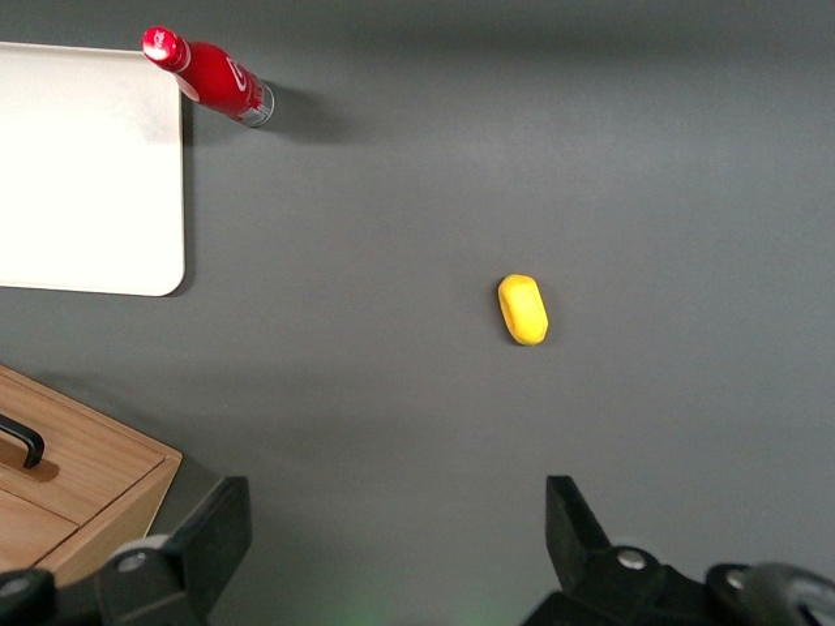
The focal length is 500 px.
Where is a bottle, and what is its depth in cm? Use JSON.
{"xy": [215, 81], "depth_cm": 43.3}
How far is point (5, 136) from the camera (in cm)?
56.2
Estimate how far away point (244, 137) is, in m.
0.561
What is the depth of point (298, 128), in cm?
55.8
